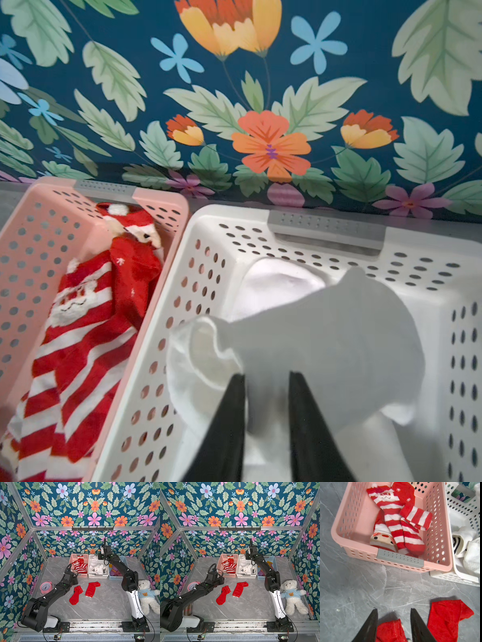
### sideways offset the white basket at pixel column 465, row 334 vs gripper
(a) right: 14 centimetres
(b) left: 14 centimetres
a

